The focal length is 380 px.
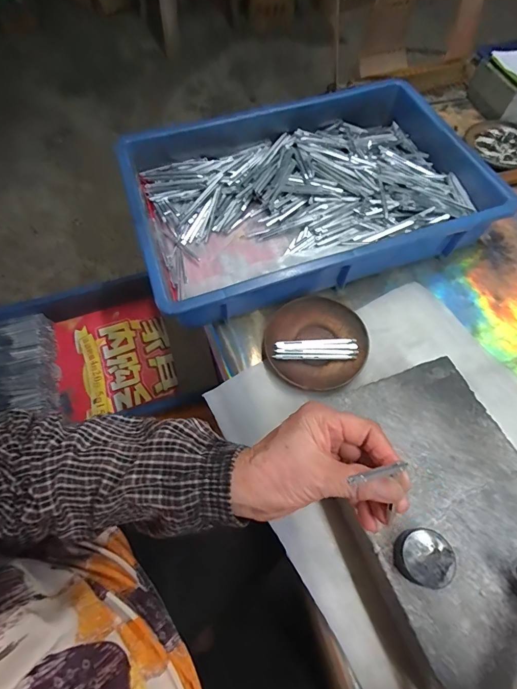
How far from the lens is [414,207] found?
48.2 cm

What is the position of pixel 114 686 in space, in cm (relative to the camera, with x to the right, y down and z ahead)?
(-9.2, 21.7, 24.5)

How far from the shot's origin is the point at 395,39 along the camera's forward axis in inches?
35.31

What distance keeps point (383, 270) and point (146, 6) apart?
1739 mm

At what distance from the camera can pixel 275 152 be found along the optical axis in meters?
0.541

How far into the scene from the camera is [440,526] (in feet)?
1.032

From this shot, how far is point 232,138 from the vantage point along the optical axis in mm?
526

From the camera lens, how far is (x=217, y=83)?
1.271m

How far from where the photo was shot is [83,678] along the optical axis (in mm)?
238

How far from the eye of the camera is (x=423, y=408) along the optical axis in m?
0.357

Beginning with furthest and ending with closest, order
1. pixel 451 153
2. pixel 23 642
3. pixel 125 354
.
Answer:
pixel 125 354
pixel 451 153
pixel 23 642

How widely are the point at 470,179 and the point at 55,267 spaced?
1.111 m

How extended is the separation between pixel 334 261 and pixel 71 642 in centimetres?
38.4

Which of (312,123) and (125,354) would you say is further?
(125,354)

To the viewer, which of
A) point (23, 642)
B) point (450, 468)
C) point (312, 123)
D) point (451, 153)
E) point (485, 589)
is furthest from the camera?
point (312, 123)

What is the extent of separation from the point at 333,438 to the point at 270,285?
0.188 m

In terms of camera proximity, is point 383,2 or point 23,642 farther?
point 383,2

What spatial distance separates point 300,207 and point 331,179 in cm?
5.9

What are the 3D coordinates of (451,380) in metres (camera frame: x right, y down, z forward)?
(0.181, 0.034, 0.367)

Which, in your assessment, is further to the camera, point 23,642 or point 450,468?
point 450,468

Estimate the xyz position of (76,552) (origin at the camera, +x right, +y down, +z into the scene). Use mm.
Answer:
(-168, 191, 350)

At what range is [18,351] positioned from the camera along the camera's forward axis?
2.305 ft

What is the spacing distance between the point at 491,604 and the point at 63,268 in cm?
123.9
